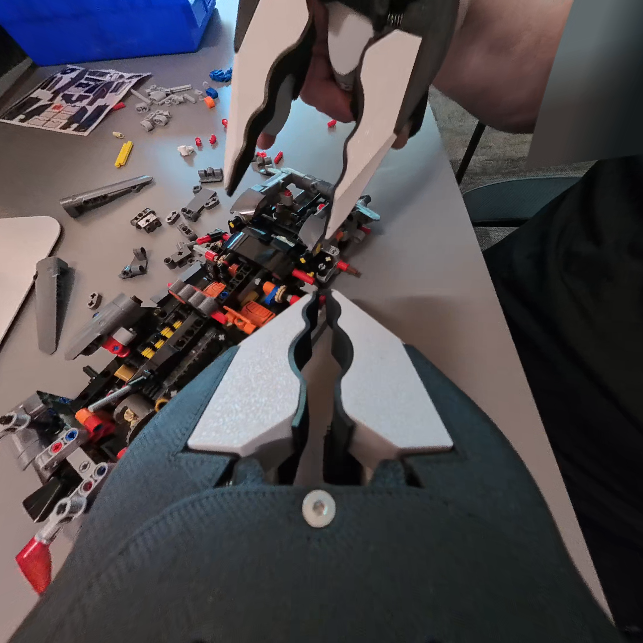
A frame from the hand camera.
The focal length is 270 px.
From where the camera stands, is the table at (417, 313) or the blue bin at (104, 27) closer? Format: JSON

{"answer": "table"}

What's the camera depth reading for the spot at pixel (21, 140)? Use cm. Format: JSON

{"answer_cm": 34.2}

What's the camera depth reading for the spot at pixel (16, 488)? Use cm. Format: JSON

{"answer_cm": 16.7}

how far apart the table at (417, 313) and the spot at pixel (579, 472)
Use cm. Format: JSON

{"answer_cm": 16.1}

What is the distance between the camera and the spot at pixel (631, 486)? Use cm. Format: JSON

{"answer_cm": 16.9}

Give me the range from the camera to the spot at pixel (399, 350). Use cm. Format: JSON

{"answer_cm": 9.3}

